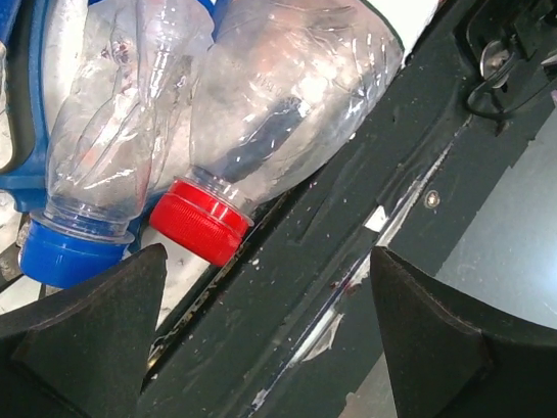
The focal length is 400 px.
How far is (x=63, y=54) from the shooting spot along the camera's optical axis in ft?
0.494

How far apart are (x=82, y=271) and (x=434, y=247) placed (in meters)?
0.221

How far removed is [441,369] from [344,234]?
0.153 meters

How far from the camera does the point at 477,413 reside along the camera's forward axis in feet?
0.222

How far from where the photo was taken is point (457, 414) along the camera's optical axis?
74 mm

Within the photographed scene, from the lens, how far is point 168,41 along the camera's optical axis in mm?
114

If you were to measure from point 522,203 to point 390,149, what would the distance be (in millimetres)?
144

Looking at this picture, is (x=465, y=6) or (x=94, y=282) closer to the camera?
(x=94, y=282)

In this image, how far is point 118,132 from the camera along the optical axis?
12.2cm

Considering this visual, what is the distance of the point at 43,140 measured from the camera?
0.137m

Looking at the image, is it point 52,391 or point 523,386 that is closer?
point 523,386

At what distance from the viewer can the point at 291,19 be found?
138mm

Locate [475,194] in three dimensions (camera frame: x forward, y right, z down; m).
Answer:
(0.279, 0.139, -0.010)

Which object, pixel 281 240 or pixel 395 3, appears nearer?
pixel 395 3

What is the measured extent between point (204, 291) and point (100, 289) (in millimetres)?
102

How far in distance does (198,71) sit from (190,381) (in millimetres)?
153

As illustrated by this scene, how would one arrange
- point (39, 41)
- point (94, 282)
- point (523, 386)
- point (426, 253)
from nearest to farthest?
point (523, 386) → point (94, 282) → point (39, 41) → point (426, 253)

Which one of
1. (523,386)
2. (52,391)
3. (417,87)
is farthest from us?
(417,87)

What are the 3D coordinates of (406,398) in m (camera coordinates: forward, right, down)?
(0.105, 0.034, 0.050)

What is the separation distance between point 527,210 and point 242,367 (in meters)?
0.250

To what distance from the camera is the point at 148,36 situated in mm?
111

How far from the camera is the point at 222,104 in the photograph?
135 mm

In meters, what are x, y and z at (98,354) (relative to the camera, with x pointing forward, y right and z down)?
(0.096, -0.043, 0.035)
